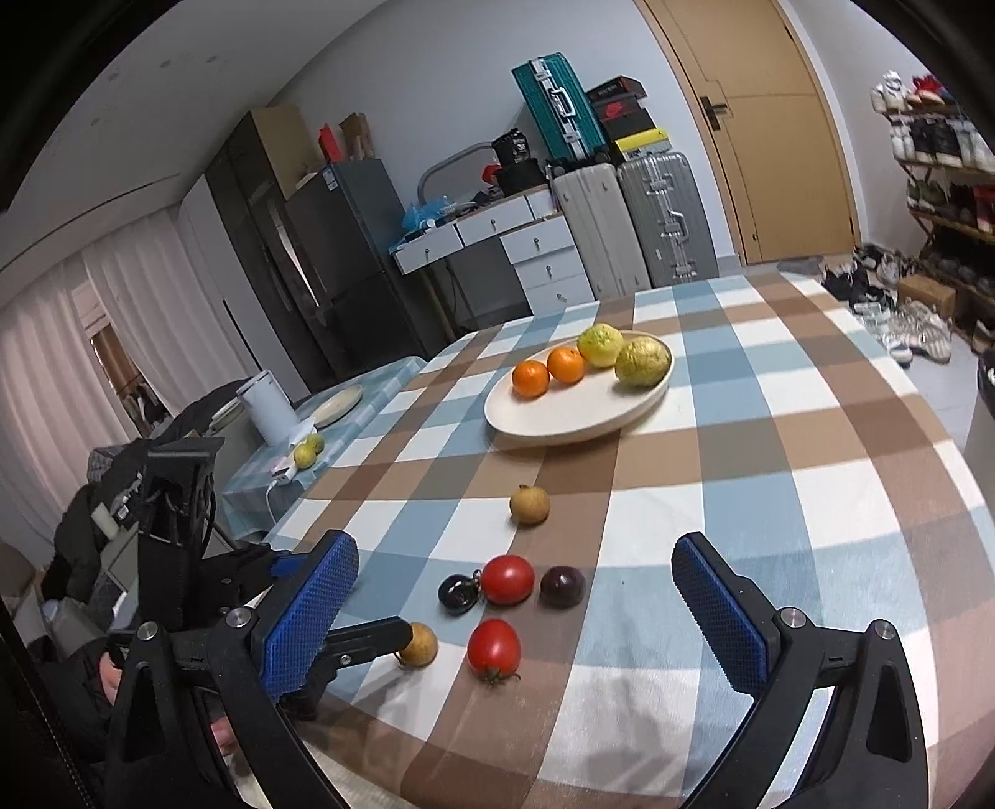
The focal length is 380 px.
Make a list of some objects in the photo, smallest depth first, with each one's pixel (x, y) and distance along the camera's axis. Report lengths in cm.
1. red tomato: [494, 651], 17.2 cm
2. dark purple grape: [561, 587], 19.7 cm
3. red tomato: [506, 579], 21.0 cm
4. dark purple grape: [458, 593], 22.0 cm
5. small brown fruit: [529, 505], 26.2 cm
6. white oval plate: [599, 405], 36.7 cm
7. orange fruit: [566, 364], 40.4 cm
8. orange fruit: [530, 379], 41.1 cm
9. white oval plate: [330, 411], 100.6 cm
10. silver suitcase: [661, 193], 143.2 cm
11. silver suitcase: [592, 201], 156.8 cm
12. white desk: [538, 241], 177.3 cm
13. black refrigerator: [347, 218], 188.1 cm

